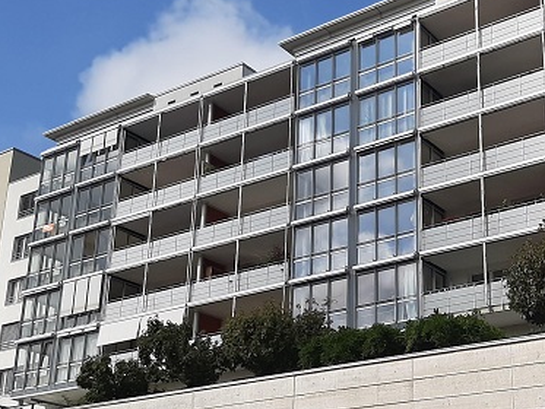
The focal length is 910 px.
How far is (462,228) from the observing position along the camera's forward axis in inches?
1321

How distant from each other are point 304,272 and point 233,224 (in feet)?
17.2

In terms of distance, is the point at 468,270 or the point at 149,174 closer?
the point at 468,270

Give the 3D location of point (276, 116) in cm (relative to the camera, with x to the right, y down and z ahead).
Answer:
(25, -399, 4205)

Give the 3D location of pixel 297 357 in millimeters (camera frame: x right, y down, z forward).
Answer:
(839, 5223, 30922)

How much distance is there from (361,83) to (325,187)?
16.0ft

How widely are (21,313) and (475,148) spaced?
26167 millimetres

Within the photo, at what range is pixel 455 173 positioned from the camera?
1366 inches

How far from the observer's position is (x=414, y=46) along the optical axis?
38.3 meters

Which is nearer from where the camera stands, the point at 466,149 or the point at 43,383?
the point at 466,149

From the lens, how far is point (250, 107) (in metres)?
44.5

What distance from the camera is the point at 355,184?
124 feet

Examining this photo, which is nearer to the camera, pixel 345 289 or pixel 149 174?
pixel 345 289

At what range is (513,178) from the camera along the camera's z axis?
111 feet

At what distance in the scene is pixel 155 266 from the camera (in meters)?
43.8

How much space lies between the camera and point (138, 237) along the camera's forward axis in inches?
1827

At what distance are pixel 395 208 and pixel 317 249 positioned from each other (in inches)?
150

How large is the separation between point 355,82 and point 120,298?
50.3 feet

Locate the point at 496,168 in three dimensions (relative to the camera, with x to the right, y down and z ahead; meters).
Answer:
(8.39, -1.38, 33.66)

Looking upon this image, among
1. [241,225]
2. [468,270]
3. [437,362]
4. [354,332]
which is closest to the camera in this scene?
[437,362]

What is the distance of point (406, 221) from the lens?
35.3m

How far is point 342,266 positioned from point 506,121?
8624mm

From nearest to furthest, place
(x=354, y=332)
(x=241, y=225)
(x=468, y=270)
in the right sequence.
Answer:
1. (x=354, y=332)
2. (x=468, y=270)
3. (x=241, y=225)
